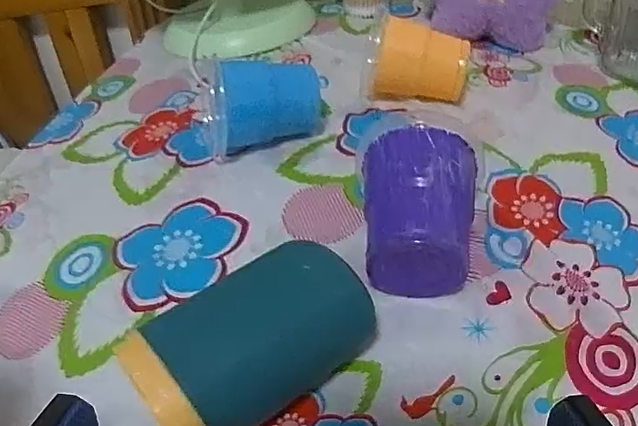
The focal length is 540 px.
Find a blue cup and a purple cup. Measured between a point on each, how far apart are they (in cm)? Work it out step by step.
Blue cup: at (257, 104), depth ≈ 35.8 cm
Purple cup: at (416, 171), depth ≈ 26.6 cm
Difference across the image ≈ 11.0 cm
Depth difference = 35.8 - 26.6 = 9.2 cm
Straight-line distance = sqrt(difference across the image^2 + depth difference^2) = sqrt(11.0^2 + 9.2^2) = 14.3 cm
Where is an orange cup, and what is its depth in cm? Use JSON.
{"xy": [416, 60], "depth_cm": 39.1}
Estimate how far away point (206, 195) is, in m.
0.364
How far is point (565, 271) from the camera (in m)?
0.286
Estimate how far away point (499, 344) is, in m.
0.261
